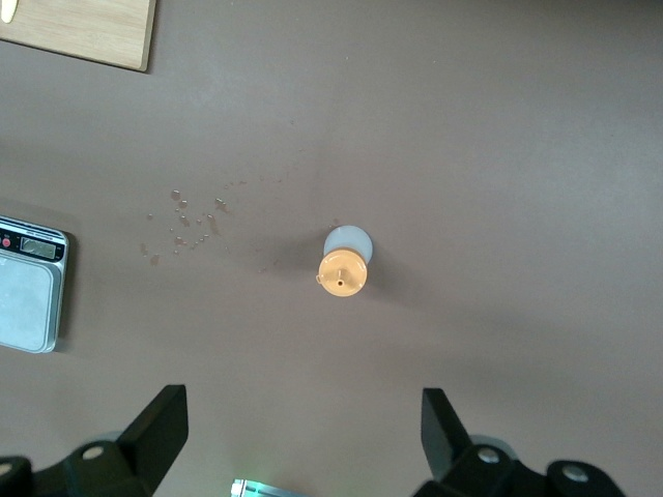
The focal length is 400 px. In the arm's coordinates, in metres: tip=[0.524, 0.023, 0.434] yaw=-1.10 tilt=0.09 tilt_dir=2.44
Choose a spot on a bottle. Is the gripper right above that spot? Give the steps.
Bottle: at (345, 263)
Where the gripper would land: (341, 267)
Gap right in the image: about 0.005 m
Gap up in the image: about 0.004 m
Image right, in the arm's axes = (cos(yaw), sin(yaw)) = (cos(-1.10), sin(-1.10)) = (0.454, -0.891)
Image up, in the arm's axes = (-sin(yaw), cos(yaw)) = (0.891, 0.454)
Move = gap right * image right + gap up * image up = 0.005 * (0.454, -0.891) + 0.004 * (0.891, 0.454) = (0.006, -0.003) m
Target = tip + move = (0.524, 0.023) + (0.006, -0.003) = (0.530, 0.020) m
Distance to move = sqrt(0.006^2 + (-0.003)^2) = 0.007 m
Lined up (within 0.02 m)? 0.007 < 0.02, so yes
